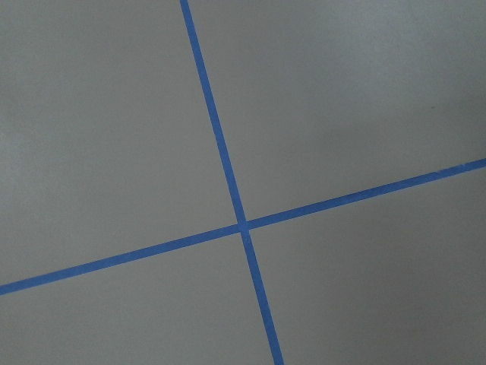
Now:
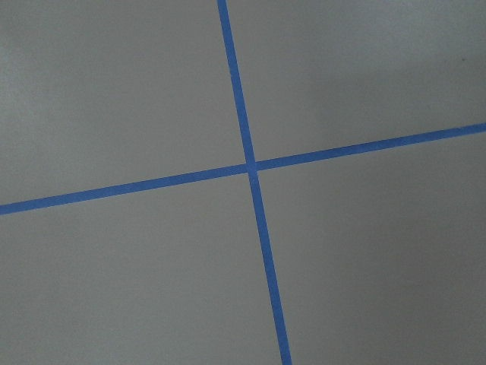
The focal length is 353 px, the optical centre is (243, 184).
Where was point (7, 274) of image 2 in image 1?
[15, 352]
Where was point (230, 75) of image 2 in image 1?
[216, 142]
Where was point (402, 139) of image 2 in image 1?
[383, 187]
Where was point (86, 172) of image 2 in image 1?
[87, 245]
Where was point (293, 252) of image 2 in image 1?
[290, 306]
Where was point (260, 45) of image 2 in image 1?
[242, 111]
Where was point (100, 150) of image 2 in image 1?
[99, 222]
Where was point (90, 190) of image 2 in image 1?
[91, 262]
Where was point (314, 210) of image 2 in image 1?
[306, 263]
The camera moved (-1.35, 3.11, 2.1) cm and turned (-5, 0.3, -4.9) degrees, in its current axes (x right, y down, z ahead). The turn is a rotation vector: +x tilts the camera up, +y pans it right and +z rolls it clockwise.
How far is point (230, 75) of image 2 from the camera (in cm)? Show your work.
Same point in image 1: (216, 142)
Lens distortion: small
With the camera's turn undone = (216, 142) rotated by (5, -0.3, 4.9) degrees = (219, 108)
Shift in y = 108 - 75 = 33 px
Pixels from centre = 108 - 184 = -76 px
Depth = (focal length * move down - pixels from centre * move ahead) / shift = (353 * 3.11 - (-76) * 2.1) / 33 = (1097.83 - (-159.6)) / 33 = 1257.43 / 33 = 38.1 cm
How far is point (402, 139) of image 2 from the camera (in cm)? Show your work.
Same point in image 1: (383, 187)
Lens distortion: small
With the camera's turn undone = (383, 187) rotated by (5, -0.3, 4.9) degrees = (382, 168)
Shift in y = 168 - 139 = 29 px
Pixels from centre = 168 - 184 = -16 px
Depth = (focal length * move down - pixels from centre * move ahead) / shift = (353 * 3.11 - (-16) * 2.1) / 29 = (1097.83 - (-33.6)) / 29 = 1131.43 / 29 = 39.0 cm
